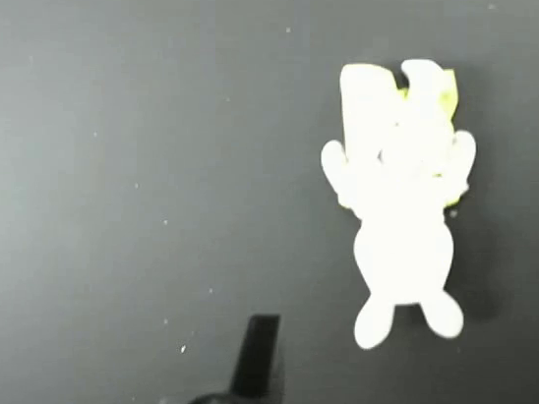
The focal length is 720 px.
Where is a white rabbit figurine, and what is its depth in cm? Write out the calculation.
Pixel: (400, 165)
Edges: (388, 72), (418, 304)
Size in pixels = √((418 − 388)² + (304 − 72)²) = 234 px
Physical size ≈ 8.1 cm
Depth = focal length × physical size ÷ size in pixels = 720 × 8.1 ÷ 234 = 24.9 cm
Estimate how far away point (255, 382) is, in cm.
12.6
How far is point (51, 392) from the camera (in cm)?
30.9
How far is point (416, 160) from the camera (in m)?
0.244
